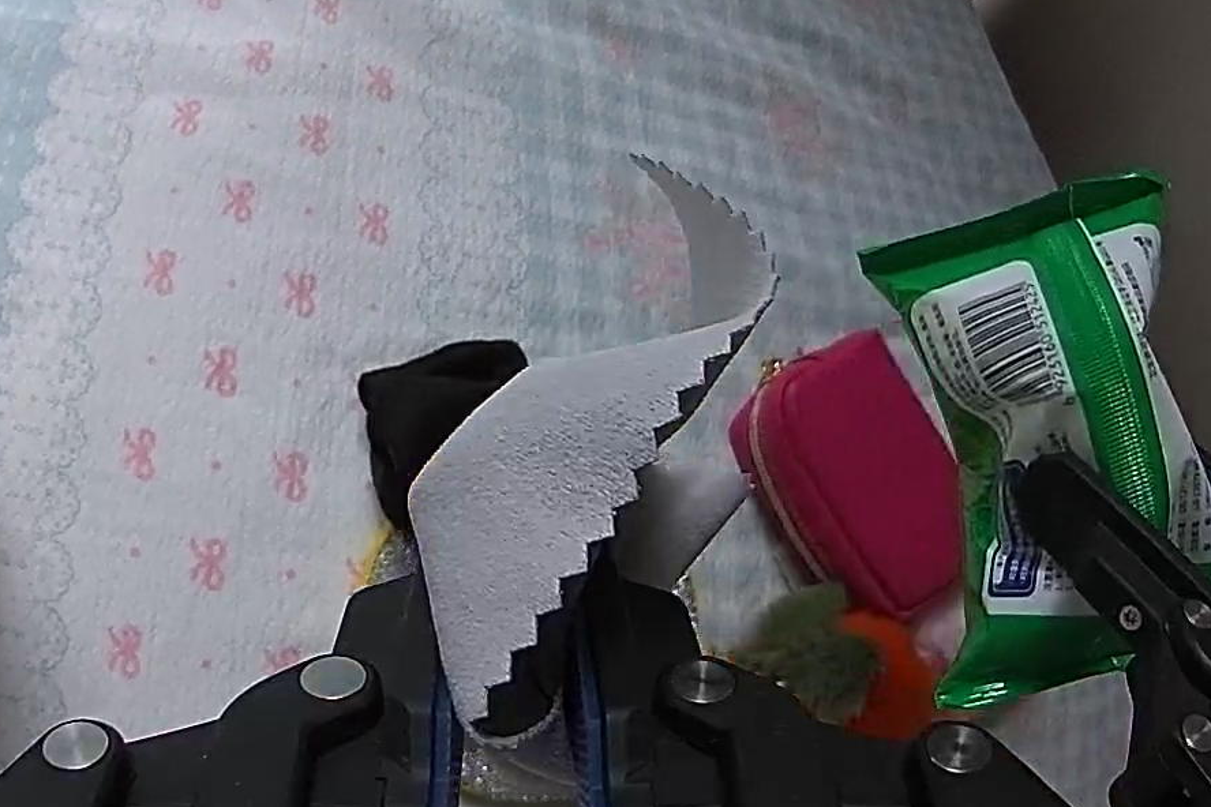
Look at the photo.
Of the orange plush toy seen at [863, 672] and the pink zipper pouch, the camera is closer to the orange plush toy.
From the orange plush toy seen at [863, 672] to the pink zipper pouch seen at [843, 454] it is 7.7 centimeters.
